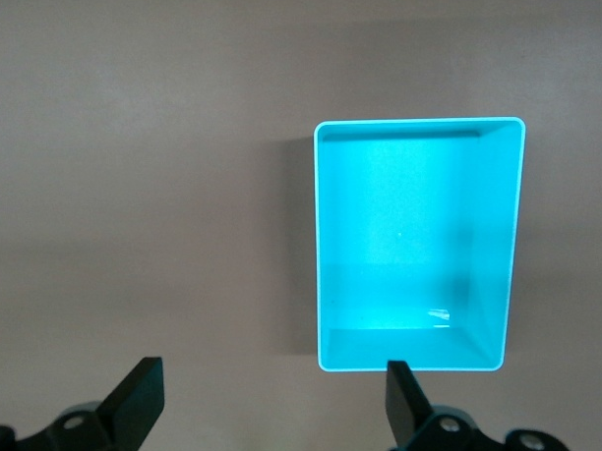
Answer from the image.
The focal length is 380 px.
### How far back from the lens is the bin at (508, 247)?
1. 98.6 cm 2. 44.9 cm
2. 44.9 cm

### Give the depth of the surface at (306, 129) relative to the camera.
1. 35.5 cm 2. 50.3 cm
2. 50.3 cm

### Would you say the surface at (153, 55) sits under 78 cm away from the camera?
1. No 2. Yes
2. Yes

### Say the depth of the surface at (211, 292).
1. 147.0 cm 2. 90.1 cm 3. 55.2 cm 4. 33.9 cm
3. 55.2 cm

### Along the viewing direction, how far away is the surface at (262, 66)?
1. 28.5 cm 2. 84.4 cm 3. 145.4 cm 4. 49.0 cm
4. 49.0 cm

